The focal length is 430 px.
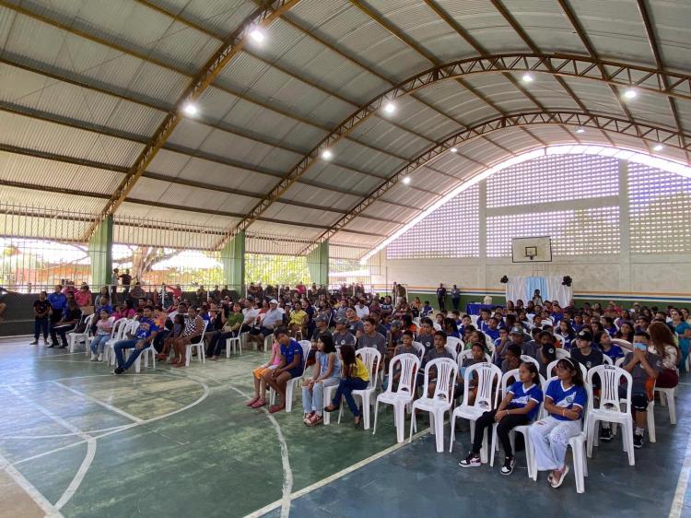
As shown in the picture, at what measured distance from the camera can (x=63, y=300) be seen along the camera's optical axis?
11086 mm

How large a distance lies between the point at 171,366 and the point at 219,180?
9.74 metres

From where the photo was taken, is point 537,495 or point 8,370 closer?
point 537,495

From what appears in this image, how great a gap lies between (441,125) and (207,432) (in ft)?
54.3

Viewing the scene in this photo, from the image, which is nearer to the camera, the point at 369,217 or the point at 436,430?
the point at 436,430

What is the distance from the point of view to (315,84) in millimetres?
14055

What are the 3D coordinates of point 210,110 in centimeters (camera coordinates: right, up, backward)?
(-436, 481, -1380)

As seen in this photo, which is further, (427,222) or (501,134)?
(427,222)

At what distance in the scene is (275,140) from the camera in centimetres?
1627

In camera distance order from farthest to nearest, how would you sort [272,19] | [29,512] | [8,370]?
[272,19] → [8,370] → [29,512]

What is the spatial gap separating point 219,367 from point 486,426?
19.9 ft

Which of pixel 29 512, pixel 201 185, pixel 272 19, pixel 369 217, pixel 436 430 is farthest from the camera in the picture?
pixel 369 217

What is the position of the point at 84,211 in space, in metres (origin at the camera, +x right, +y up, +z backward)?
(-9.45, 1.72, -15.44)

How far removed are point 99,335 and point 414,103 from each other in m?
13.0

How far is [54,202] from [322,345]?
13.4m

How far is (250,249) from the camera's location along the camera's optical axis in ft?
68.3

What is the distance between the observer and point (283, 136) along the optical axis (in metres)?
16.2

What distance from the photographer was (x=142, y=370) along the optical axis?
834 cm

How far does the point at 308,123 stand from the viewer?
52.5 ft

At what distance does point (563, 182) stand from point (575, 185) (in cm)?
55

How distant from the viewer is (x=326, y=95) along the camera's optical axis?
14.9 metres

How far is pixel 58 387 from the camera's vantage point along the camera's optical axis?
6996 mm

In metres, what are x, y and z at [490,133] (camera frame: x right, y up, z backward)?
(6.49, 5.62, -19.08)
